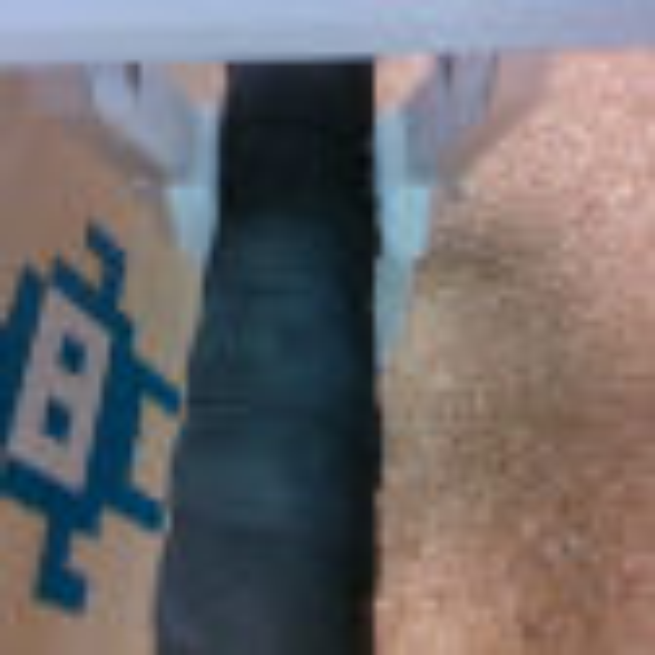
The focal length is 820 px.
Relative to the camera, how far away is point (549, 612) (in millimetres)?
236

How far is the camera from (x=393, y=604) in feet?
0.828

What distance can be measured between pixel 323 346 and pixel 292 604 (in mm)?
41

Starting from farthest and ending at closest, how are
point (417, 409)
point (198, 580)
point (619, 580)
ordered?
point (417, 409) > point (619, 580) > point (198, 580)

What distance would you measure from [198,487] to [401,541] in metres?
0.147

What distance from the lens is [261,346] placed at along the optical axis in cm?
13.5

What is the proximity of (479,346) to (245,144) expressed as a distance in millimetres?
152

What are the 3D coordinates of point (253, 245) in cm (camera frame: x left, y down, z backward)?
(1.4, -1.5, -14.4)

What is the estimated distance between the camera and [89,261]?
15.6 cm

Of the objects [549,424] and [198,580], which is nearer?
[198,580]

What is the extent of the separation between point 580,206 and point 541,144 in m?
0.034

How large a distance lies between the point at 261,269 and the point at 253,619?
5.7 cm

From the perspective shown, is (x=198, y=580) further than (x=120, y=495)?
No

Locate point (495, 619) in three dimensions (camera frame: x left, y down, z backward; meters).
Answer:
(-0.046, 0.085, -0.241)

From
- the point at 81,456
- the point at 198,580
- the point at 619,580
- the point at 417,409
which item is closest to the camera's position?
the point at 198,580

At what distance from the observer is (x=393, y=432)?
28.0cm

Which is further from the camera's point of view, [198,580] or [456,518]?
[456,518]

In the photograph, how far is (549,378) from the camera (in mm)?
270

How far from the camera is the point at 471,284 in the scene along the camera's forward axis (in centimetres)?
29.6

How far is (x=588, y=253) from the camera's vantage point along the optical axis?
28.7 cm

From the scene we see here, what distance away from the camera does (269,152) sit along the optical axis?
5.94 inches

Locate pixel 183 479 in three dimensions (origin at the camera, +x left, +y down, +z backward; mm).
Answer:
(24, 24, -130)

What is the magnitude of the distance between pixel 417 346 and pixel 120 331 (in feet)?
0.484
